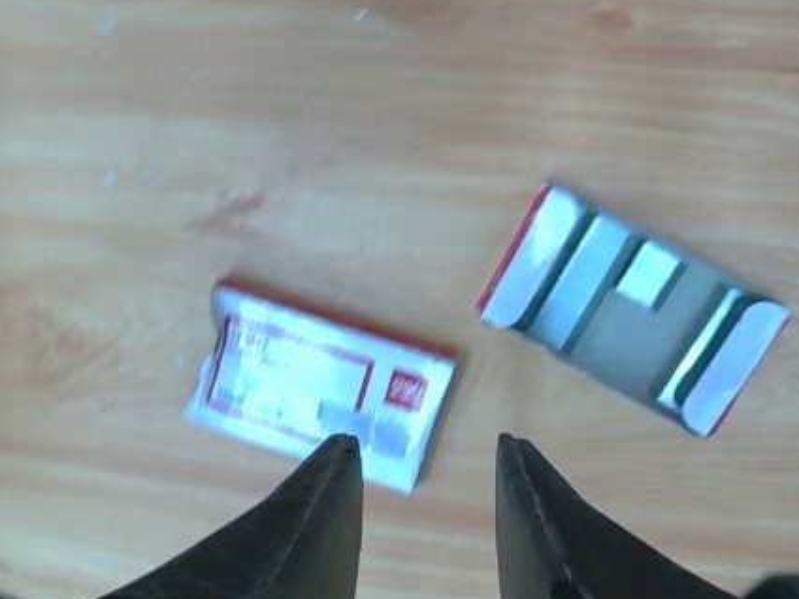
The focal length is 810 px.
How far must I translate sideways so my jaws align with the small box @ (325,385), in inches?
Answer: Left 1.1in.
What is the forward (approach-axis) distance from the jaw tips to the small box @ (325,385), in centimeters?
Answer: Approx. 5.2cm.
